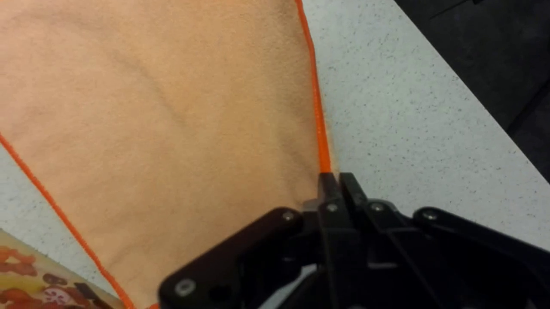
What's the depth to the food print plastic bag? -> About 0.236 m
